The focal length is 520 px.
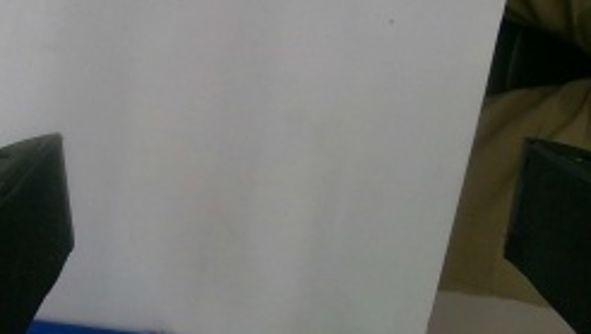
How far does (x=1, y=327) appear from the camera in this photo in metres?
0.069

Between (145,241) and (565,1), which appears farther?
(565,1)

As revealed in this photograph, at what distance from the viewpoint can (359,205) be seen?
281 millimetres

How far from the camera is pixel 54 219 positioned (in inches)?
3.33

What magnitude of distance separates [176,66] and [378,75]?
0.101 meters

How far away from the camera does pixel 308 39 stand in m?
0.258

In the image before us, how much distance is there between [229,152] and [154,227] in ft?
0.185

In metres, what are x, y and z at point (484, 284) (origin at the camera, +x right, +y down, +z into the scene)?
(0.140, 0.088, 0.418)

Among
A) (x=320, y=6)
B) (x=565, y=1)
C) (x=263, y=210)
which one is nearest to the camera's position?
(x=320, y=6)

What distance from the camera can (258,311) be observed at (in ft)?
0.950

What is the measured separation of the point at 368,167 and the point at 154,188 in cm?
11.1

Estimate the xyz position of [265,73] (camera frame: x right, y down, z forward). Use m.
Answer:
(-0.016, -0.047, 0.259)

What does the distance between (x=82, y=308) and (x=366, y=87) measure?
0.192 meters

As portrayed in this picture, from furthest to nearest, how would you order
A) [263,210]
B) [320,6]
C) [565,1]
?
[565,1] > [263,210] > [320,6]

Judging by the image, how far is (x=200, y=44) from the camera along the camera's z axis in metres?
0.252

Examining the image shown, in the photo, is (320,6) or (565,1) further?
(565,1)

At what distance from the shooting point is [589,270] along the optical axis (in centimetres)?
8.1

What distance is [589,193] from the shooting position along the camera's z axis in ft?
0.262

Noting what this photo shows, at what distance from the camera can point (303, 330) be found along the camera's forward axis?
0.968 feet

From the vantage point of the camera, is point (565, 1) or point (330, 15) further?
point (565, 1)

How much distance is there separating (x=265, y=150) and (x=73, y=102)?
101 millimetres

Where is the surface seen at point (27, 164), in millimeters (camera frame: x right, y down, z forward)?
(-42, 0, 78)

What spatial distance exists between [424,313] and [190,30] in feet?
0.645
